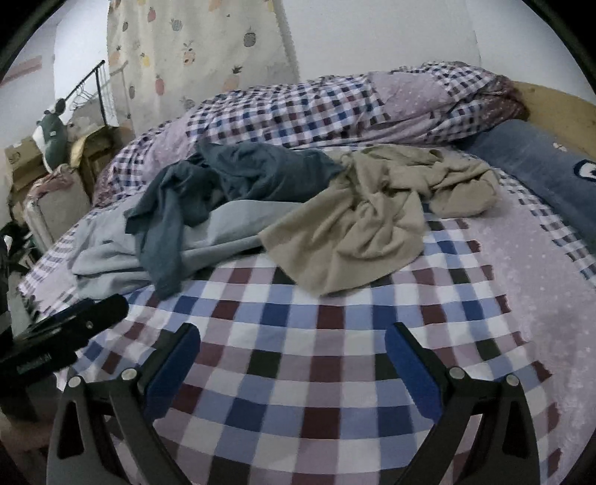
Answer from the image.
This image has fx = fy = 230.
### Work out how far the bed near (335, 373) is from the camera's viewpoint.
Approximately 15.5 centimetres

### Check if the rolled checked duvet near (335, 108) is closer to camera than pixel (159, 271).
Nope

### What's the depth of pixel (214, 306) in this frame?
Approximately 21.5 centimetres

### What's the depth of pixel (437, 182) in this frame?
Approximately 31.0 centimetres

### Which is nearest the camera out of pixel (435, 171) and pixel (120, 287)?
Pixel (120, 287)

### what is distance of the tan shirt near (357, 228) to the camera
Approximately 24.5 centimetres

### What is the depth value of pixel (117, 278)?
Approximately 24.6 centimetres

### Need depth of pixel (275, 365) from the camera.
Approximately 16.4 centimetres

